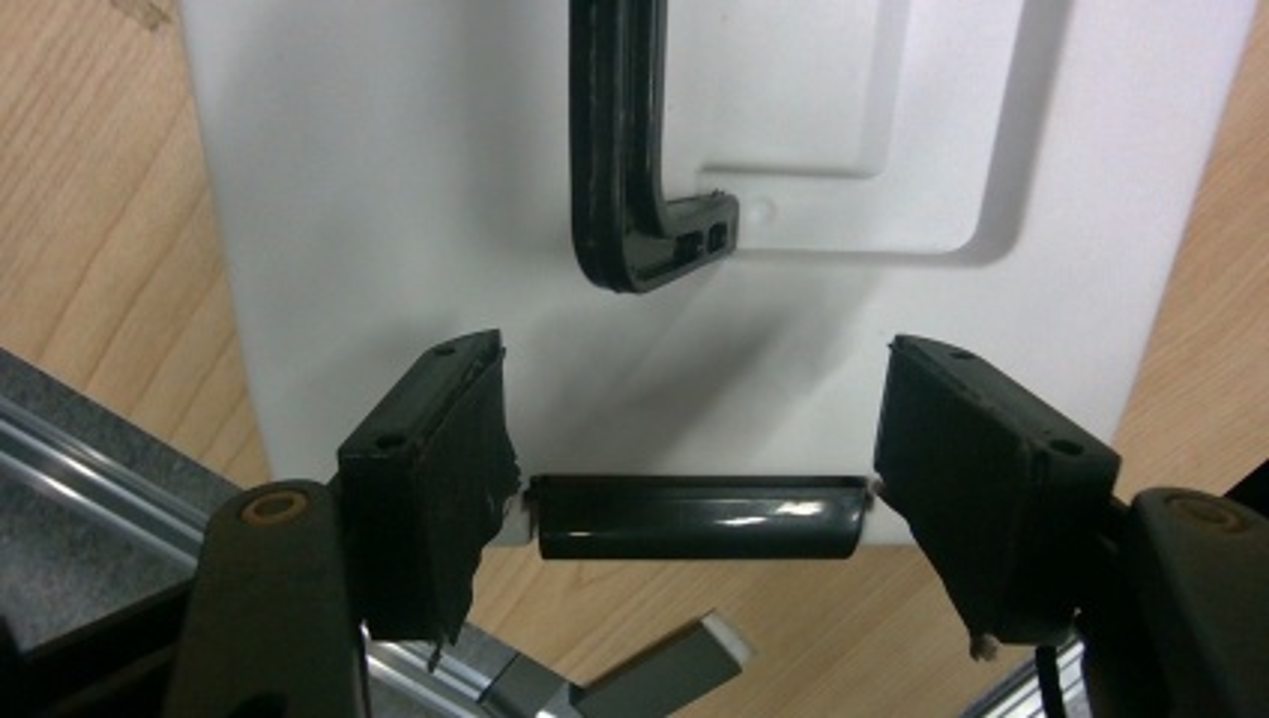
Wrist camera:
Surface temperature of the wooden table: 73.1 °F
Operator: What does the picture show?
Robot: A gripper's two dark jaws are over a white panel with black plastic fittings, which lies on a light wooden surface.
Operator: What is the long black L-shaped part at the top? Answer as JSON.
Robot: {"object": "black plastic handle"}
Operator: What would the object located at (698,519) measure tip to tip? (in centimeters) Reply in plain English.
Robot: Based on the photo, the length of the object located at (698,519) is estimated at 7 cm.
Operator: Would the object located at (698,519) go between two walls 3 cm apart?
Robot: Yes
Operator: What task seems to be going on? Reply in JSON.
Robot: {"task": "handling a white panel or lid by its black fittings"}
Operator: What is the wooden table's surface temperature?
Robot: The wooden table's surface temperature is 73.1 °F.
